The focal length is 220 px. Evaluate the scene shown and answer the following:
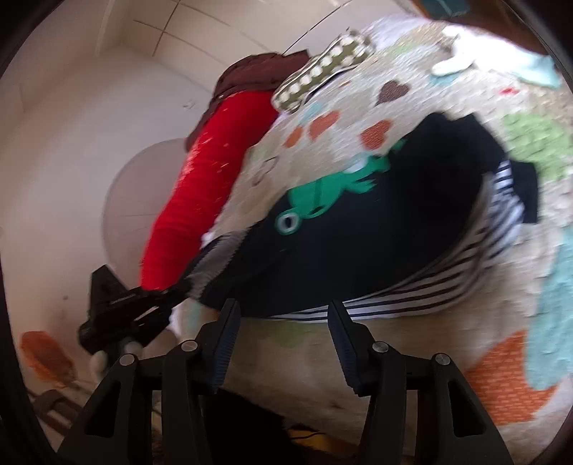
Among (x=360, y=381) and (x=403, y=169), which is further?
(x=403, y=169)

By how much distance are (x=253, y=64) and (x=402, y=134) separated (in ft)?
3.39

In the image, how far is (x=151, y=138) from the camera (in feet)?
4.91

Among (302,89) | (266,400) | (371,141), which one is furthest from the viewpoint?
(302,89)

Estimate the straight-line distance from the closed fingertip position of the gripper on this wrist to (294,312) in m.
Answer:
0.10

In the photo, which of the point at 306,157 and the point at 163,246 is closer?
the point at 306,157

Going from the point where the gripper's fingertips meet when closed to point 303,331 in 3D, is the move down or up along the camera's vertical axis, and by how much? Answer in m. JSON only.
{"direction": "down", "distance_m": 0.045}

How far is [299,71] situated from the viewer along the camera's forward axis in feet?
1.89

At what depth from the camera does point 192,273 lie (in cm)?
28.7

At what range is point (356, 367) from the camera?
0.225 feet

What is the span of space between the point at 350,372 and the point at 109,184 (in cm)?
183.6

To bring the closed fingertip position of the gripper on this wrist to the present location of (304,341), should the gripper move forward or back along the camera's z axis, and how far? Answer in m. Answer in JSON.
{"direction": "forward", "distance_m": 0.063}

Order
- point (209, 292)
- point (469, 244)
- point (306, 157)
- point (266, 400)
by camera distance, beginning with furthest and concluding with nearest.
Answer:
point (306, 157) > point (209, 292) > point (266, 400) > point (469, 244)

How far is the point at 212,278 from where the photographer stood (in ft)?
0.97

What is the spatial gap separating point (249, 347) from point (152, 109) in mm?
2249

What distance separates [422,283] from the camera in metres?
0.13

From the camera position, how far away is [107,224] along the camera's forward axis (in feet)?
3.90

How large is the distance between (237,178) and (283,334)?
2.151ft

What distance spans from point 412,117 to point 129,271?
5.367ft

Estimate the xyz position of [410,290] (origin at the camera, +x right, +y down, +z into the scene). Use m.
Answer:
(0.089, 0.031, 0.133)

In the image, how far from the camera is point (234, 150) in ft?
2.41

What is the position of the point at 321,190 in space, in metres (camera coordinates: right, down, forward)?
(0.047, -0.067, 0.254)

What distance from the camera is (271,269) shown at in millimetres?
270

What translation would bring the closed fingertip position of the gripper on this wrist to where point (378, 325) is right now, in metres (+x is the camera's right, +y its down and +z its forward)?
(0.069, 0.021, 0.012)

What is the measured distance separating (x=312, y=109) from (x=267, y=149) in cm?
21.4

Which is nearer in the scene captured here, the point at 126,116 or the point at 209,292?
the point at 209,292

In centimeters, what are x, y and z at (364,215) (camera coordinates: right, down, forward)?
(7.5, -2.8, 19.0)
